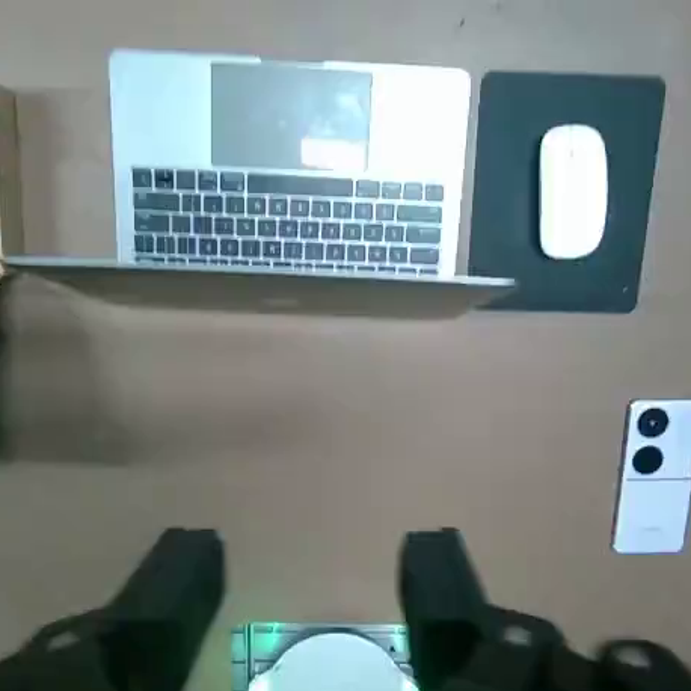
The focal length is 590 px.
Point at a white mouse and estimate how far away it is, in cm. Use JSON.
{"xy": [572, 187], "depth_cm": 50.2}
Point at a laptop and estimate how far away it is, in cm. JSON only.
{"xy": [288, 168], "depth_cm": 51.0}
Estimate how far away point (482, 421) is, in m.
0.57
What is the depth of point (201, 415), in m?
0.56
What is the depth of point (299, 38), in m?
0.49
